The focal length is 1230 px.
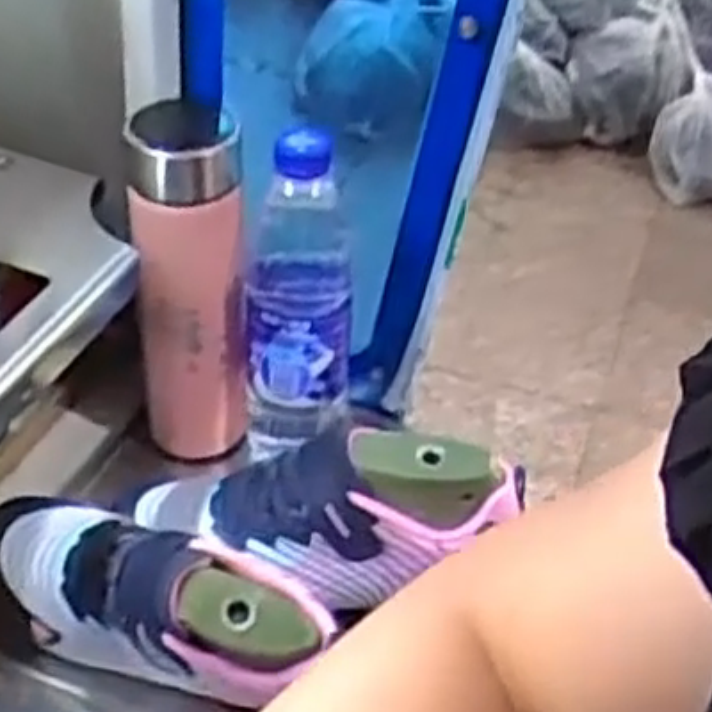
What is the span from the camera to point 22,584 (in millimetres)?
660

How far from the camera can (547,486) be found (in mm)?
1963

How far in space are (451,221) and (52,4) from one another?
0.892 ft

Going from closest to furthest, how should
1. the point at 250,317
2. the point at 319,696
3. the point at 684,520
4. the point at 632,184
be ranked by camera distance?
the point at 684,520
the point at 319,696
the point at 250,317
the point at 632,184

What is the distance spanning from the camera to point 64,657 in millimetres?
662

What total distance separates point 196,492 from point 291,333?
0.110 meters

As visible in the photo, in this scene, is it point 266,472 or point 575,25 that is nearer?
point 266,472

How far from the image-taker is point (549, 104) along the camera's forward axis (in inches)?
106.48

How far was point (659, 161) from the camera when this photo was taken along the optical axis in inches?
99.07

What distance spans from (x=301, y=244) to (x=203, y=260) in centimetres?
6.9

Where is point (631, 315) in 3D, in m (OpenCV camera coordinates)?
(0.503, -0.074, 2.273)

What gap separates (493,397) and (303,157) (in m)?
1.523

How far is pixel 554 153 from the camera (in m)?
2.696

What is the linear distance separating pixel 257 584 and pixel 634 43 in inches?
86.45

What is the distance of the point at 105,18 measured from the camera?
746 millimetres

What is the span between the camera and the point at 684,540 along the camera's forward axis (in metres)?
0.288

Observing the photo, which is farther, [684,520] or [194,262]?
[194,262]

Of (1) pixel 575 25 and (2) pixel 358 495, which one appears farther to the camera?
(1) pixel 575 25

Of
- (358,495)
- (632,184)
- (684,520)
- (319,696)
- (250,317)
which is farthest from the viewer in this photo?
(632,184)

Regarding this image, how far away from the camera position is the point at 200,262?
0.683m

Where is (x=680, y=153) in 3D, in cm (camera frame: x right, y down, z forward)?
(66.3, -41.4, 252.1)

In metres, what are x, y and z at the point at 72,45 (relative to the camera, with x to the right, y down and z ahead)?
(-0.176, -0.192, 0.744)
